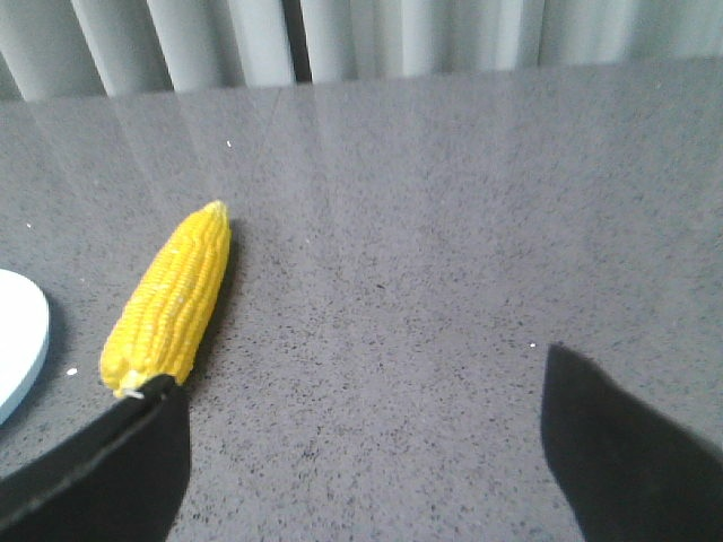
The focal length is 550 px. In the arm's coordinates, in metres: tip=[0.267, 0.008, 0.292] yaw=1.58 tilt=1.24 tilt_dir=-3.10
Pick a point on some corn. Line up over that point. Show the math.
Corn: pixel (154, 339)
Spot straight below the gripper: below the picture
Error right in the picture ≈ -0.137 m
Error up in the picture ≈ 0.147 m
Picture right, in the arm's axes = (cos(yaw), sin(yaw)) = (cos(1.58), sin(1.58)) = (-0.009, 1.000)
Picture up, in the arm's axes = (-sin(yaw), cos(yaw)) = (-1.000, -0.009)
Move = error right × picture right + error up × picture up = -0.137 × (-0.009, 1.000) + 0.147 × (-1.000, -0.009) = (-0.146, -0.138) m
New position = tip + move = (0.267, 0.008) + (-0.146, -0.138) = (0.121, -0.130) m
Distance to move = √((-0.146)² + (-0.138)²) = 0.201 m
Lined up before moving (within 0.02 m)? 0.201 ≥ 0.02, so no
